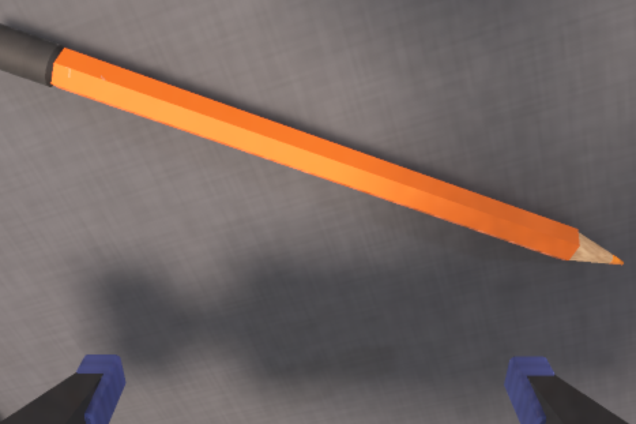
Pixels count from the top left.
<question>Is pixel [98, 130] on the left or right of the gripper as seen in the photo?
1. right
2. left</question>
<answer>2.</answer>
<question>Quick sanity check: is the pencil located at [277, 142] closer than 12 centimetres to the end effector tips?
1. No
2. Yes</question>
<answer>2.</answer>
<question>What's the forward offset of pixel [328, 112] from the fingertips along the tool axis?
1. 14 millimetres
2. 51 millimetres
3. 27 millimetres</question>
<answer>1.</answer>
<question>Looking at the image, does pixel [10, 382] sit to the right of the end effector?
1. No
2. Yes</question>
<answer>1.</answer>
